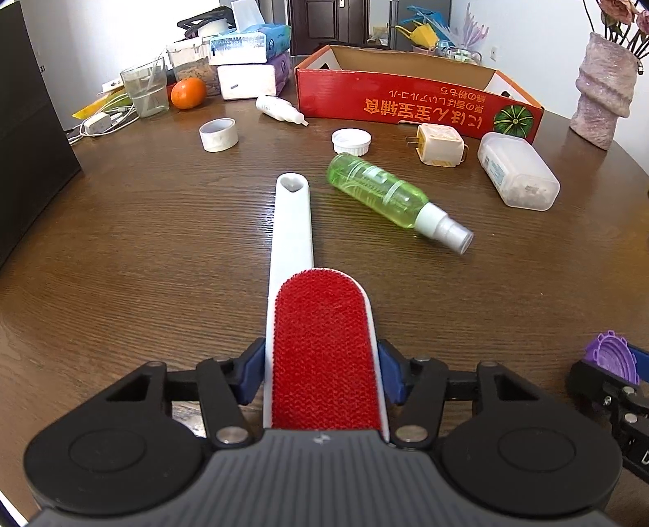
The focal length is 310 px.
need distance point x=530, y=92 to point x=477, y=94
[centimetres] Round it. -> About 121 centimetres
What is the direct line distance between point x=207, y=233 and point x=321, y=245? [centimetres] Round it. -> About 10 centimetres
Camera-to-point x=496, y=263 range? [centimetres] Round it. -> About 21 centimetres
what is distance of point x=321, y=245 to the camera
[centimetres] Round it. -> About 23 centimetres
